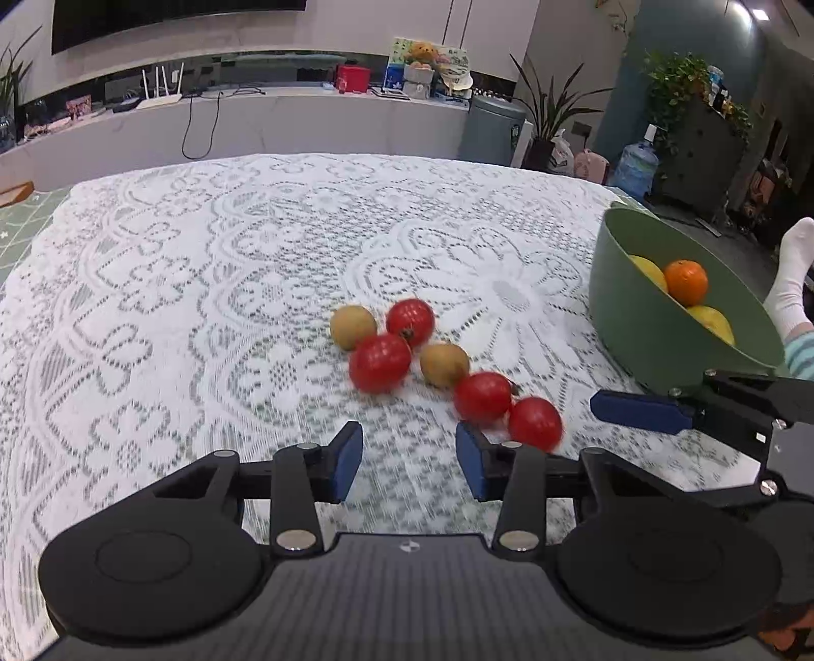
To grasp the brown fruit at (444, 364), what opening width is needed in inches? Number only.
1.1
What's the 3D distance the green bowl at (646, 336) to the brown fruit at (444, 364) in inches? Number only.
5.4
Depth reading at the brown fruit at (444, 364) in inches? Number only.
7.9
